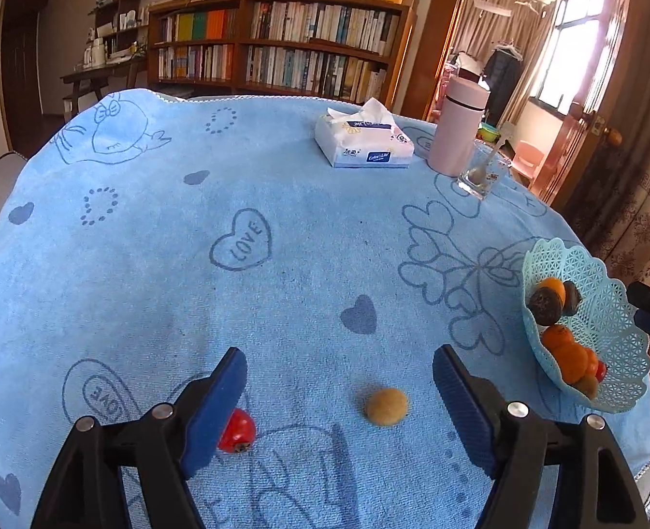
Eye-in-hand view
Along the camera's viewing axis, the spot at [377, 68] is 110.0 cm out.
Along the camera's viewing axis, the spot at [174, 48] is 134.4 cm out.
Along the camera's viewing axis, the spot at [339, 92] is 124.9 cm out.
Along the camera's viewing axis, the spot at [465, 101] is 34.5 cm out.
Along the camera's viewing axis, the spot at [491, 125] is 361.1 cm out.
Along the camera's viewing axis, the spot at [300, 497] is 13.5 cm out.
